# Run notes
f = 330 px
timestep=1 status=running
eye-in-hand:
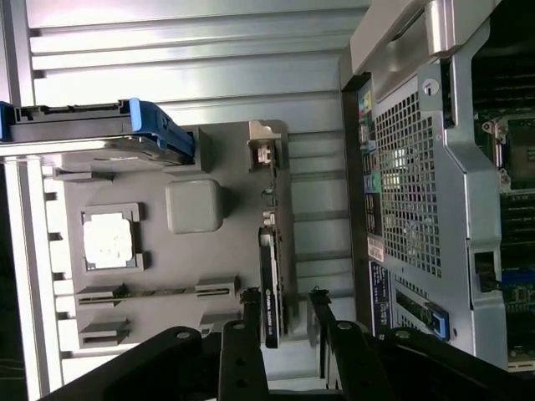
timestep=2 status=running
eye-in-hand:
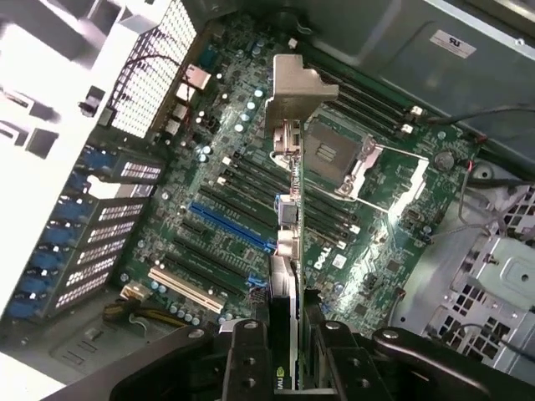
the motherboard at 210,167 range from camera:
351 millimetres
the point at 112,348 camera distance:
272 millimetres
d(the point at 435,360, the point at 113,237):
292 millimetres
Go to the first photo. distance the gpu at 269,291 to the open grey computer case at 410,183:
126 millimetres
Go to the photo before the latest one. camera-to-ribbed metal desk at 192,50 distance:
320 millimetres
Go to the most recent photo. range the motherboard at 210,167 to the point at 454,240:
280 millimetres
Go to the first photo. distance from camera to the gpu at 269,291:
248 millimetres
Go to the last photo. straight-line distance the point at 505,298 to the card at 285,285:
239 millimetres
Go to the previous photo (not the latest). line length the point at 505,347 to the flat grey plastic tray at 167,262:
266 millimetres
